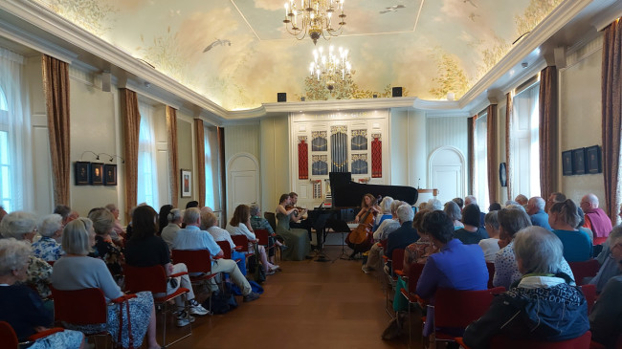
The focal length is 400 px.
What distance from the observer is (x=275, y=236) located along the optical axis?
27.0 ft

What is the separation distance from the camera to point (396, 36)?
40.5ft

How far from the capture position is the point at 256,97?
14.0 meters

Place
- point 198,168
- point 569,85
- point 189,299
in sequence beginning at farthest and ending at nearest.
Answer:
point 198,168 > point 569,85 > point 189,299

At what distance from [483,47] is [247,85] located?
7.57 meters

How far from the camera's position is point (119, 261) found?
14.0ft

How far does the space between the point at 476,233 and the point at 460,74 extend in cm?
956

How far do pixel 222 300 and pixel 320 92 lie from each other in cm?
969

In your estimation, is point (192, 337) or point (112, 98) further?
point (112, 98)

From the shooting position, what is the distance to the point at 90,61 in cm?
740

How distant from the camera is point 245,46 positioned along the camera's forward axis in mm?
12570

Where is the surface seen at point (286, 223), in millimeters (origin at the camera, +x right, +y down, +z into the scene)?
(-527, 1055, 8602)

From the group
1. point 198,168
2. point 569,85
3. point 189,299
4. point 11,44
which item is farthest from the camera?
point 198,168

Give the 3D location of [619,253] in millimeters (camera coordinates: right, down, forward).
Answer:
(1995, 513, 2572)

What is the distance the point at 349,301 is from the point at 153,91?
23.3 feet

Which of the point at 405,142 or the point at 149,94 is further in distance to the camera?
the point at 405,142

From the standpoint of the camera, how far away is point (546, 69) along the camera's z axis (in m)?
7.59

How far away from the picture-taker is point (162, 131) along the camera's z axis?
10.7 m

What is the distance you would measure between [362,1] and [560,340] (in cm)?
1009

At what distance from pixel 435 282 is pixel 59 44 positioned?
22.6 ft

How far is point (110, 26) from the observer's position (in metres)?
7.69

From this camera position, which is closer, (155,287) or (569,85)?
(155,287)

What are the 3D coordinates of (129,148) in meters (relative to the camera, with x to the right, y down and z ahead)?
(-3.93, -0.56, 8.62)
